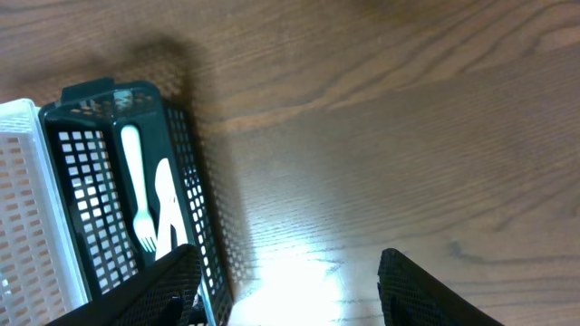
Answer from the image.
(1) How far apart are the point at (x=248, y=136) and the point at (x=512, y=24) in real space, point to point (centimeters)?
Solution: That's roughly 30.4 centimeters.
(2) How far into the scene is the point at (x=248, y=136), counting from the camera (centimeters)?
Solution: Looks like 34.6 centimeters.
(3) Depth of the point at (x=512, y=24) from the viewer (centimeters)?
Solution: Maybe 30.2 centimeters.
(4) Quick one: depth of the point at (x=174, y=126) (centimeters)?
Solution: It's roughly 29.4 centimeters from the lens.
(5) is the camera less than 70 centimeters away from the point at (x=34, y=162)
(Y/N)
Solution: Y
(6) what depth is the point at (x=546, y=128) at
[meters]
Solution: I'd estimate 0.308 meters.
